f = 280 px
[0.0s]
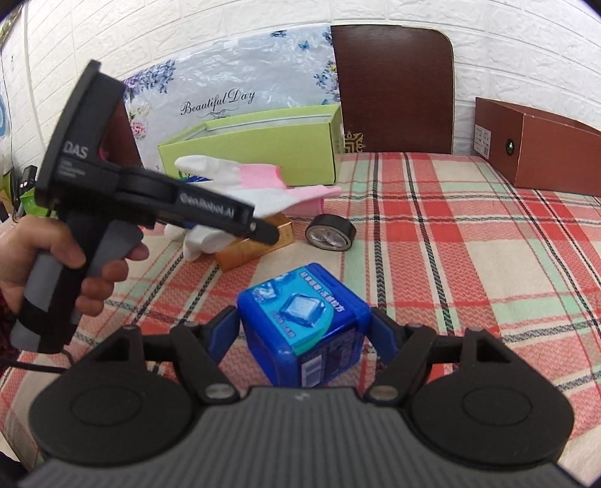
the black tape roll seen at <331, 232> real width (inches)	1.8
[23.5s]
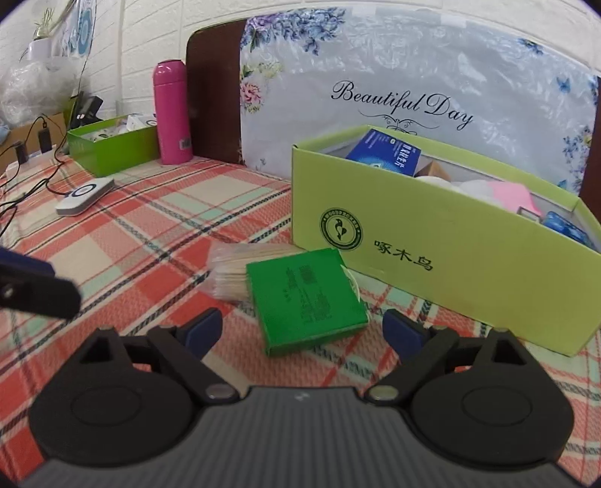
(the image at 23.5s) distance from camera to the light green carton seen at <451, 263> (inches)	6.6
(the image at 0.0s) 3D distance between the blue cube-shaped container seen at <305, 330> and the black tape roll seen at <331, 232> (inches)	6.3
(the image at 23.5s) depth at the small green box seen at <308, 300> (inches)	6.4
